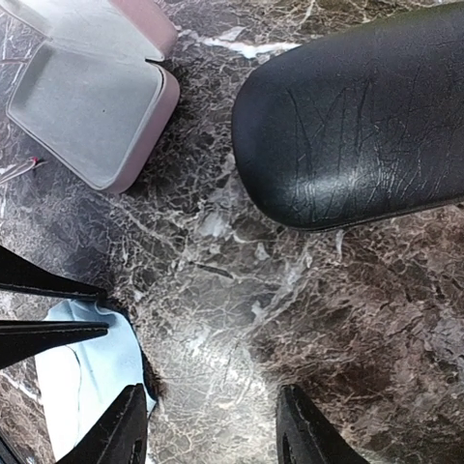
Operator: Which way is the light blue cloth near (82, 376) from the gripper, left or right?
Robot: left
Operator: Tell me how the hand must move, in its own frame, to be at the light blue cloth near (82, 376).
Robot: Left: 7.5cm / down: 6.3cm / forward: 5.7cm
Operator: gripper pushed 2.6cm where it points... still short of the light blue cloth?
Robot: Yep
